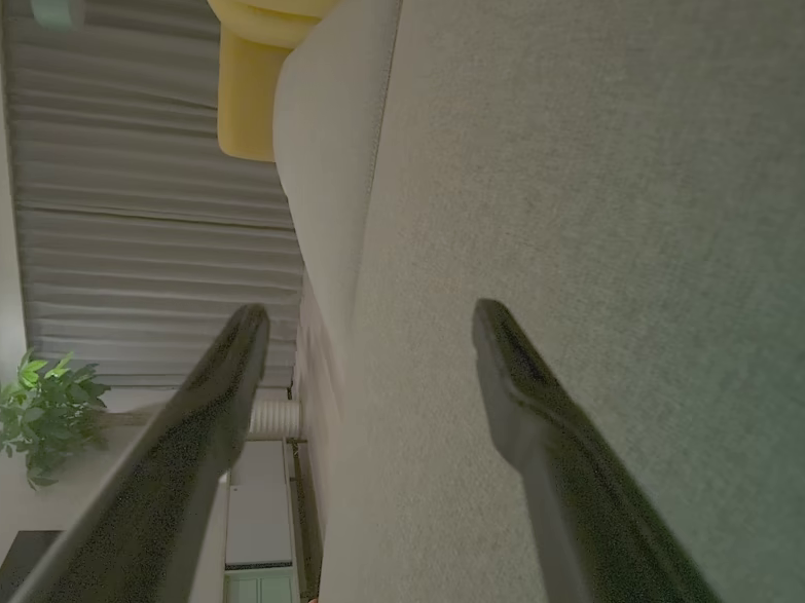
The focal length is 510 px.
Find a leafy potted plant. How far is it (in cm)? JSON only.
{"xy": [43, 411], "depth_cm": 317.6}
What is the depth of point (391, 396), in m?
0.30
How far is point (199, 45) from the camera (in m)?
3.41
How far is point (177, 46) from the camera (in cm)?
338.6
